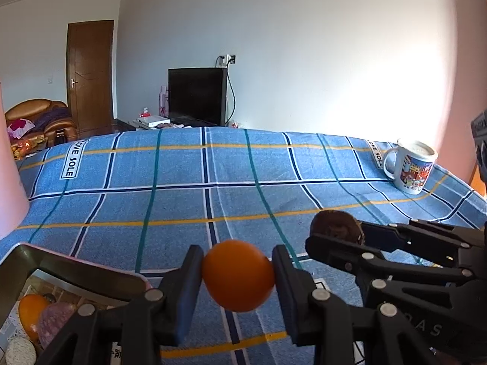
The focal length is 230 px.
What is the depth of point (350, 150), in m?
0.44
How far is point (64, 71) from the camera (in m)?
2.66
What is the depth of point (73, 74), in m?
2.82
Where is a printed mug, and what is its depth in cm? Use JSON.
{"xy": [413, 169], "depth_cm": 35.6}
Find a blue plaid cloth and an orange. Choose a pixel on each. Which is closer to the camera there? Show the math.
Blue plaid cloth: pixel (176, 199), depth ≈ 30.6 cm
Orange: pixel (239, 276), depth ≈ 10.2 cm
Compare the depths: 10.2 < 30.6
Closer to the camera: orange
